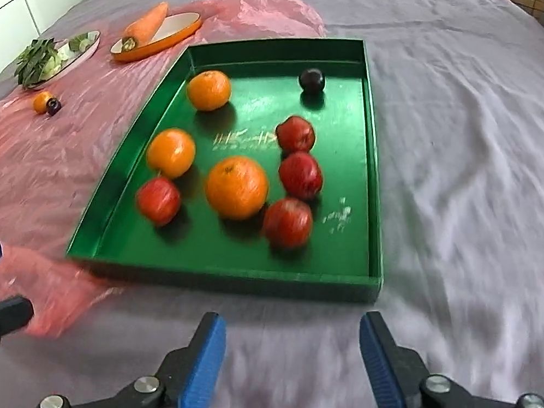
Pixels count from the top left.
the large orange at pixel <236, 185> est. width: 44 mm
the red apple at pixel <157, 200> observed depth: 230 mm
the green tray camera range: 233 mm
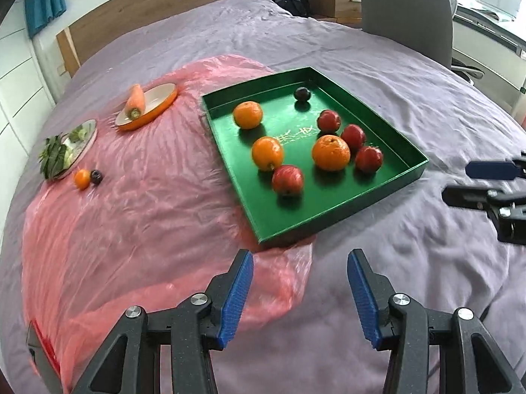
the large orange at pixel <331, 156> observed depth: 256 mm
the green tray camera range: 255 mm
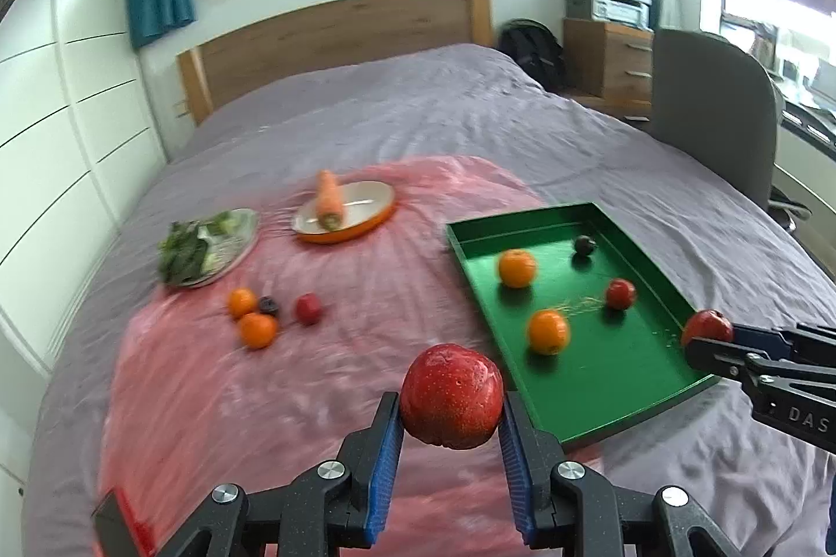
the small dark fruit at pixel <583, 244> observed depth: 414 mm
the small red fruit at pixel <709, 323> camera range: 162 mm
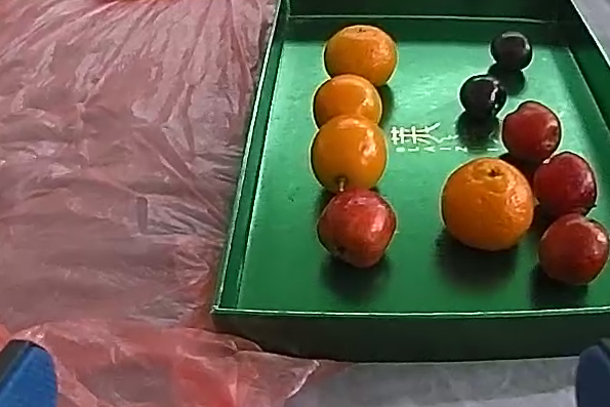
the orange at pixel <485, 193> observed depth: 279 mm
